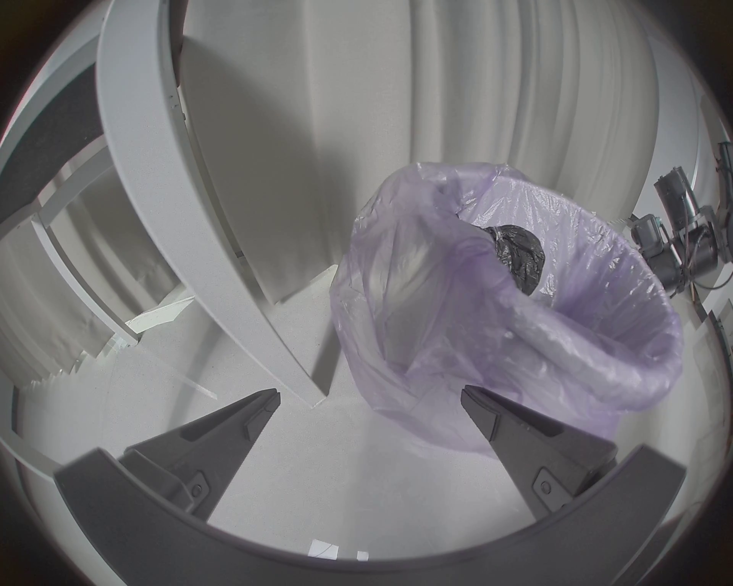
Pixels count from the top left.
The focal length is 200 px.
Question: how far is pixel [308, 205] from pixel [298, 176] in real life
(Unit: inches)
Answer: 2.0

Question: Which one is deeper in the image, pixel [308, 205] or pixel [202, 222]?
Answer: pixel [308, 205]

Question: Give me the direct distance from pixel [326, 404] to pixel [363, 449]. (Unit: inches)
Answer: 3.0

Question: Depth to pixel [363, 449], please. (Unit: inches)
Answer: 8.1

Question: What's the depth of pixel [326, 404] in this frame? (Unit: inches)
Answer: 9.7

